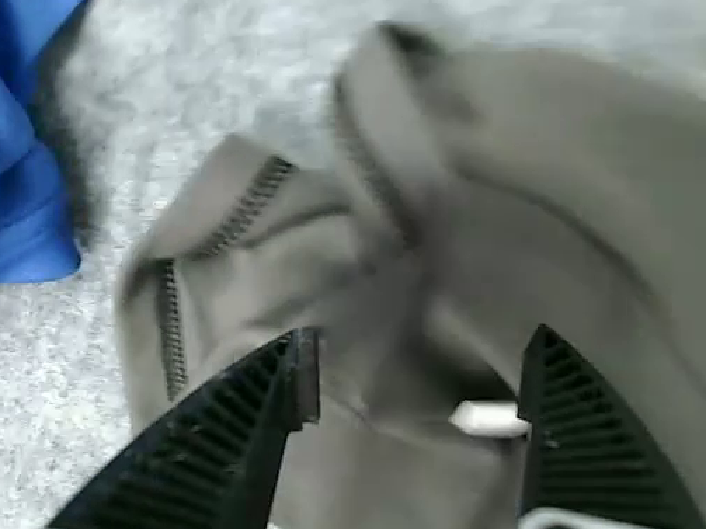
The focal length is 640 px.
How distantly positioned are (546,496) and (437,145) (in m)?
0.085

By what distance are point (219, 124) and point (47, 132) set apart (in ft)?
0.141

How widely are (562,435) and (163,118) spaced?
0.377ft

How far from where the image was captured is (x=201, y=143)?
15.9cm

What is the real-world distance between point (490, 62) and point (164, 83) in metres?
0.077

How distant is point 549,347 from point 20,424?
16.3cm

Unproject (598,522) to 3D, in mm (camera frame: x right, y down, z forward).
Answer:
(29, 31, 78)

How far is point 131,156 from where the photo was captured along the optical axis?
15.9 centimetres

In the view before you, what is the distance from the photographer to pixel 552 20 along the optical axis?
0.472ft

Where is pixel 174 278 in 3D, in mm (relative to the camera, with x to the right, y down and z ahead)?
(-46, 4, 163)

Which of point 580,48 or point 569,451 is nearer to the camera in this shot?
point 569,451

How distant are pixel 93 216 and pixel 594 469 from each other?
0.133 meters

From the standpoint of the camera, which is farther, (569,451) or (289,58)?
(289,58)

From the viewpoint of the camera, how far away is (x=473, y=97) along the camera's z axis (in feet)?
0.492

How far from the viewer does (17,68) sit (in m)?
0.143

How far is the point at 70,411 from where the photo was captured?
197 millimetres

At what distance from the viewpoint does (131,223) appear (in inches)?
6.61

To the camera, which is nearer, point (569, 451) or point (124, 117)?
point (569, 451)

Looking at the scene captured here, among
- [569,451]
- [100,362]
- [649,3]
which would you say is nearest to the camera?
[569,451]

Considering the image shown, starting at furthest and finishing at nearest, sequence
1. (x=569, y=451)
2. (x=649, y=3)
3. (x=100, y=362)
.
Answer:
(x=100, y=362), (x=649, y=3), (x=569, y=451)

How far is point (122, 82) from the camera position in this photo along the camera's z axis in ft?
0.495

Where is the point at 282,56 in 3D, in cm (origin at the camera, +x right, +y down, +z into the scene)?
(-1.7, -4.9, 14.9)

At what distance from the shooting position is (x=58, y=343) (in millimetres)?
185
